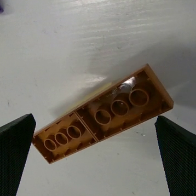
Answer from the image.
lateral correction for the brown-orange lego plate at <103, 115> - right: 7 millimetres
